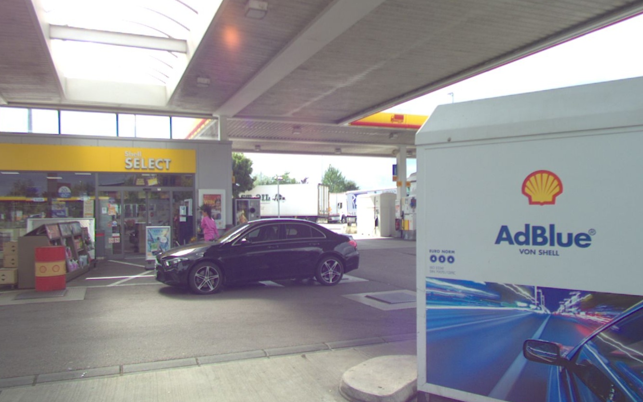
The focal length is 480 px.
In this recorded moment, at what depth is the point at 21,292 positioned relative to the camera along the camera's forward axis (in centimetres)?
970

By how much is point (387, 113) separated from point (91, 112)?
11443mm

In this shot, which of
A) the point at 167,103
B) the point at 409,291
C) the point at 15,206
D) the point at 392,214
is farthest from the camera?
the point at 392,214

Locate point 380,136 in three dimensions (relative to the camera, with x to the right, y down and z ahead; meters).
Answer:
(2.80, -3.02, 23.40)

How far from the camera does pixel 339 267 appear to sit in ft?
34.9

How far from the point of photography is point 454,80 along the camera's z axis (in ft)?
11.1

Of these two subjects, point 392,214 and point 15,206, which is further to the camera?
point 392,214

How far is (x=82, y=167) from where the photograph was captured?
1514 cm

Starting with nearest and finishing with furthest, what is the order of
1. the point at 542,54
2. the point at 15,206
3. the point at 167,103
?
the point at 542,54 → the point at 167,103 → the point at 15,206

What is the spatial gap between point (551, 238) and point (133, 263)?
13.9m

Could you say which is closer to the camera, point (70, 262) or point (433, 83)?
point (433, 83)

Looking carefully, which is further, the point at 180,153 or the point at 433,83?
the point at 180,153

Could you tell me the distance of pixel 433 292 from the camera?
9.57m

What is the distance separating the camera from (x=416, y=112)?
21087mm

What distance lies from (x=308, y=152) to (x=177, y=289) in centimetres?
1957

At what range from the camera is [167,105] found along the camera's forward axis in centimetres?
1538

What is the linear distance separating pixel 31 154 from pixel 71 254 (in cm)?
481

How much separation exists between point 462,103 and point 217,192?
1407 centimetres

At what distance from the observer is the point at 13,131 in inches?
575

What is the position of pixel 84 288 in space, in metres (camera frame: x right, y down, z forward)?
(-5.07, 1.82, 9.98)

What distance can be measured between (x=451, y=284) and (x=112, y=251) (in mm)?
11087

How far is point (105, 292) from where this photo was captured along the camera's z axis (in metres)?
9.68

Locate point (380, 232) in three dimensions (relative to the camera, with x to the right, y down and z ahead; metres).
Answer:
(3.31, 1.76, 27.44)
